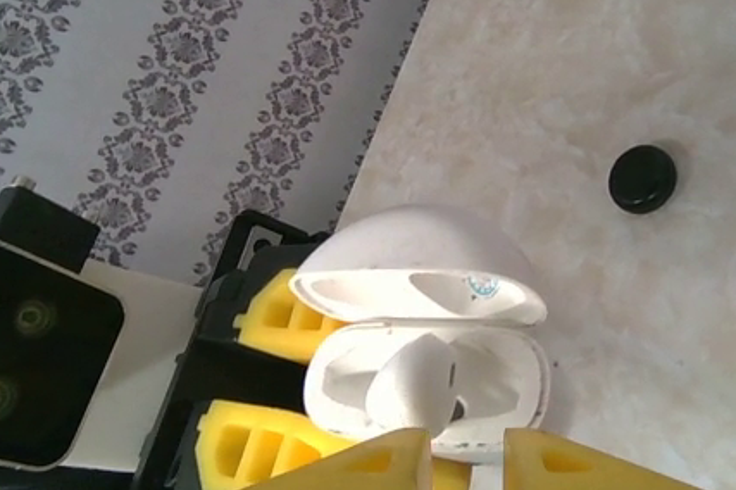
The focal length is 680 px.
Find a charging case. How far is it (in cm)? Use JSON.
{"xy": [438, 352], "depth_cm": 11.3}
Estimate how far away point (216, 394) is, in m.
0.167
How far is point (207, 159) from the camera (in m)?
0.718
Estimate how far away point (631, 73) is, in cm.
52.7
